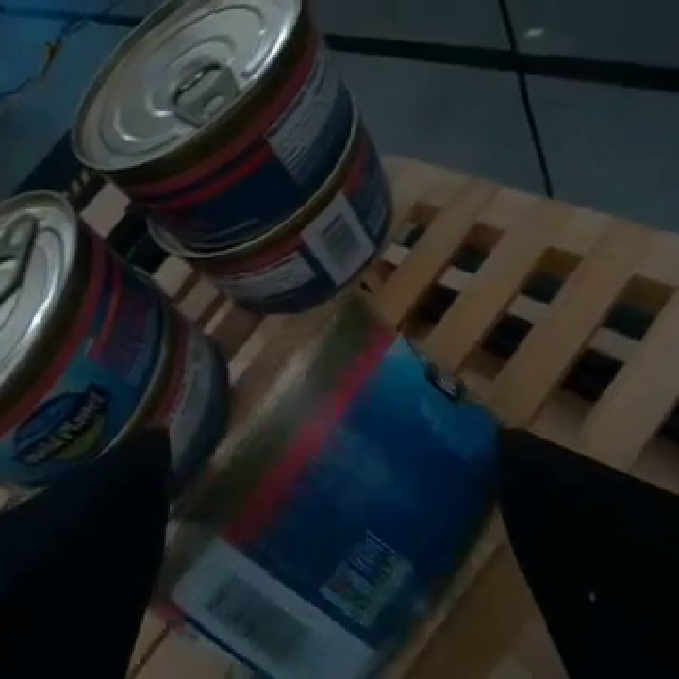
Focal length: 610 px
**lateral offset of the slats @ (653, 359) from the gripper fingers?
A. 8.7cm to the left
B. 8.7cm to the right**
B.

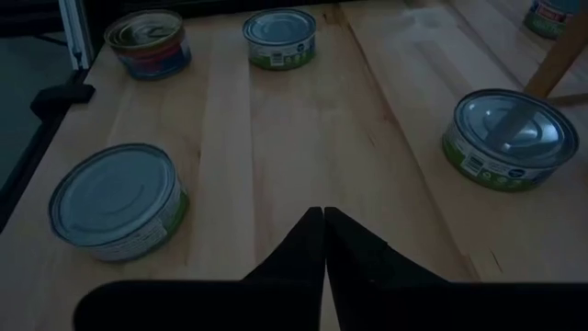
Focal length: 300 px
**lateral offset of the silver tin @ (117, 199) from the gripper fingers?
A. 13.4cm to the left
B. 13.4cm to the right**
A.

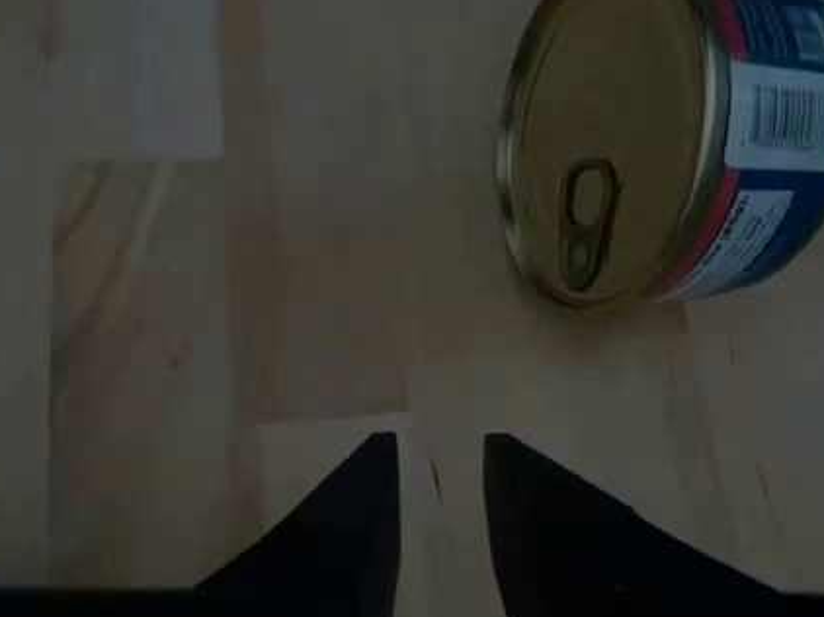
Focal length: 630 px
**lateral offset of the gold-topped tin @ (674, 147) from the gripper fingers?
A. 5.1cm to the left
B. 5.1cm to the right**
B.

